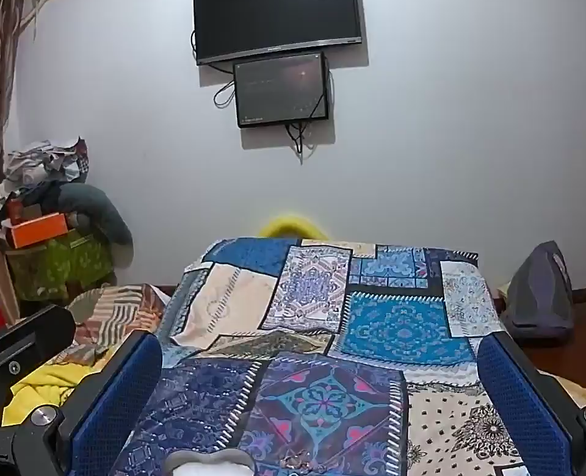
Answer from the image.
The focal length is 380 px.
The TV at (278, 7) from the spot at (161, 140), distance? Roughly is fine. 0.83 m.
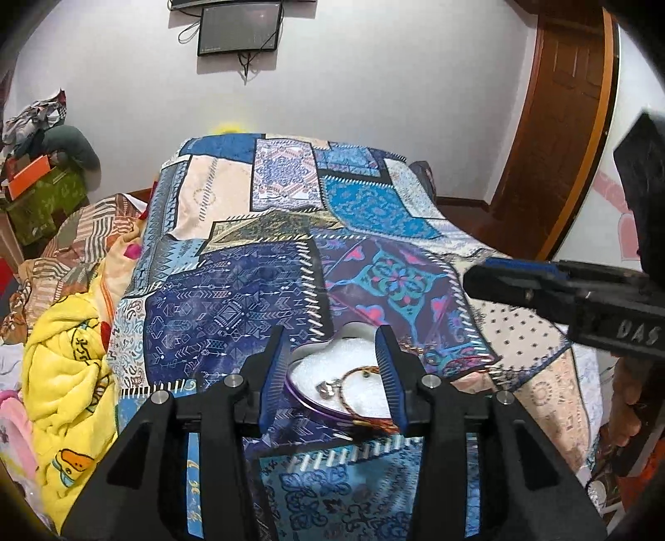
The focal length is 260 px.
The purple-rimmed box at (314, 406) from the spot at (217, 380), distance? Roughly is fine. 0.09 m.
